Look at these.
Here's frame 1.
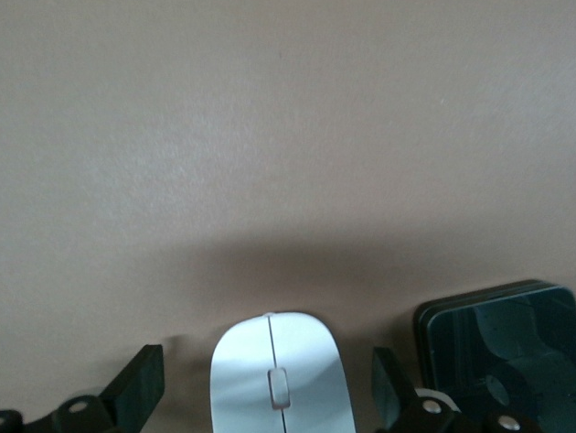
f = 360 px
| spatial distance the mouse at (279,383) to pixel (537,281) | 5.4 inches |
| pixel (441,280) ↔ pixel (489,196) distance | 1.9 inches |
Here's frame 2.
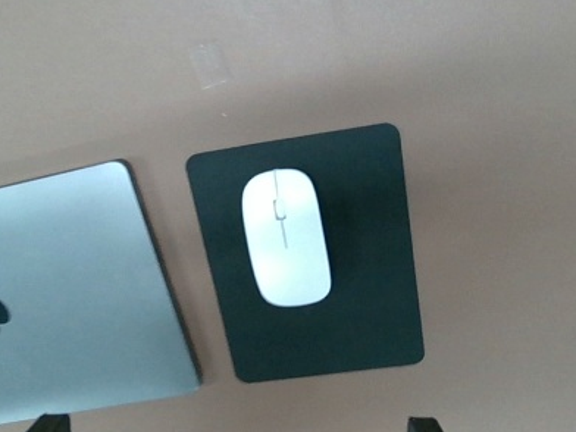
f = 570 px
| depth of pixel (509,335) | 18.5 inches |
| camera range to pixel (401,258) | 17.8 inches |
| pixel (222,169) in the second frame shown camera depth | 17.2 inches |
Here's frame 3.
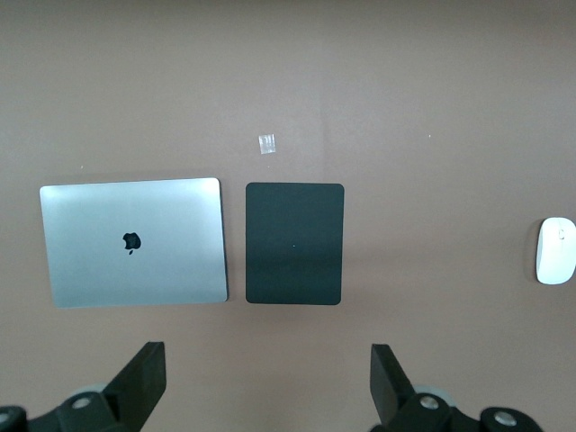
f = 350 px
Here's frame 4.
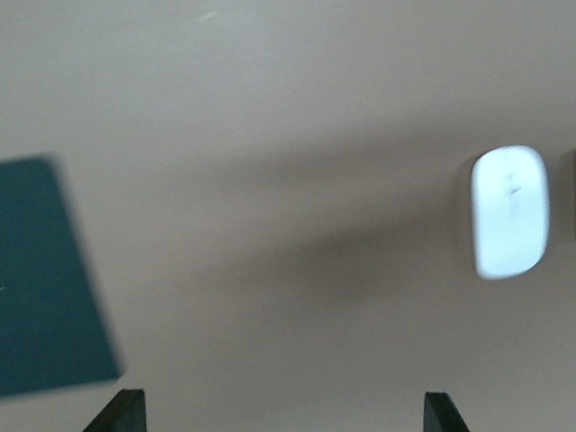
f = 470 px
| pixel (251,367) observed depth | 17.1 inches |
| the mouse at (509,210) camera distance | 15.3 inches |
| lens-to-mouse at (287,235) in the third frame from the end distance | 17.0 inches |
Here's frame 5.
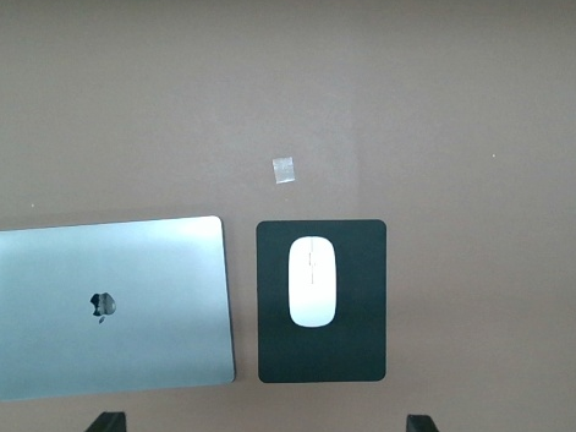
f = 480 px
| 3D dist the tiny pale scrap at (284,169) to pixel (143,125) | 7.2 inches |
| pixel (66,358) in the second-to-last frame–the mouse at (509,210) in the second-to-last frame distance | 16.0 inches |
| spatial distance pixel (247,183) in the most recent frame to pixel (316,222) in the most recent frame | 3.9 inches |
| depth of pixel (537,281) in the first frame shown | 6.9 inches |
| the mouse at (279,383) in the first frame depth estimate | 6.0 inches |
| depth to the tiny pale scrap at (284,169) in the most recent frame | 23.5 inches |
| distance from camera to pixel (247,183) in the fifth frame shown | 23.5 inches |
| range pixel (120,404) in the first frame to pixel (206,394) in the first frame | 2.2 inches |
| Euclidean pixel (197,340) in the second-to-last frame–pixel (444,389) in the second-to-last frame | 9.5 inches |
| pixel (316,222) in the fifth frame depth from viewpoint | 23.5 inches |
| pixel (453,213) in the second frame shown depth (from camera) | 17.3 inches |
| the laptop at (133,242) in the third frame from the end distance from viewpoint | 23.1 inches |
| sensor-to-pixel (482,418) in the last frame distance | 23.6 inches |
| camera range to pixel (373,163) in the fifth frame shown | 23.5 inches |
